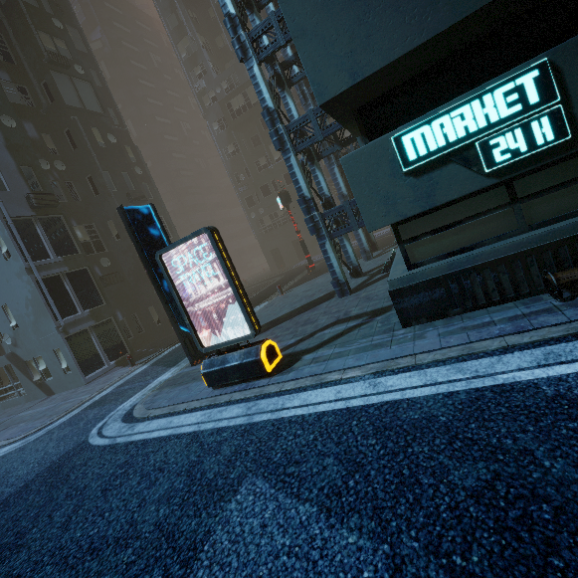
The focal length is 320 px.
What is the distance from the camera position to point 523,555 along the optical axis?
214cm

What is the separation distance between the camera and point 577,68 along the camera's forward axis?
14.3 ft

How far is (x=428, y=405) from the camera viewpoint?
392cm

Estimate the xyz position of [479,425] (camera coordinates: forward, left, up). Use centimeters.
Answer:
(331, -195, -139)

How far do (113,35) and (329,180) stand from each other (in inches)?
1745

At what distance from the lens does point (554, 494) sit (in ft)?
7.87

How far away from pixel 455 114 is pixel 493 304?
3.25 metres

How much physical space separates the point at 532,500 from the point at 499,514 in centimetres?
27

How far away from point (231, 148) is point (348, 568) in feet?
126

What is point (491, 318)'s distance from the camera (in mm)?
5195

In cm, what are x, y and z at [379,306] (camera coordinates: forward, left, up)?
(824, -234, -45)

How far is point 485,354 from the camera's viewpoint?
446cm

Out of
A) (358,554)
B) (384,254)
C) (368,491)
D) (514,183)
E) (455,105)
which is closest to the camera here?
(358,554)

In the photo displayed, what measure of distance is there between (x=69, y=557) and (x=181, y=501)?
1.45 meters

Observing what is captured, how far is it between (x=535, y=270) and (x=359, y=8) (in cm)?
519

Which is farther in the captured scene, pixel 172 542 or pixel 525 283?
pixel 525 283

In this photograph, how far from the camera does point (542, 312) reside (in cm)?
473

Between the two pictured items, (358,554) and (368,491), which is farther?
(368,491)

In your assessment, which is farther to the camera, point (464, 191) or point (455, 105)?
point (464, 191)

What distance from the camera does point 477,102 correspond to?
15.7 ft

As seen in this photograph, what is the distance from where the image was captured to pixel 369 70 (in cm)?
526

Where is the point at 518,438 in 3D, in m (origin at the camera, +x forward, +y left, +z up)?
(2.97, -2.12, -1.37)

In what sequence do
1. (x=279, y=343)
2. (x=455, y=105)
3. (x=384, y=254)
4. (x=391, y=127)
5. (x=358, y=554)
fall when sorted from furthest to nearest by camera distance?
(x=384, y=254), (x=279, y=343), (x=391, y=127), (x=455, y=105), (x=358, y=554)
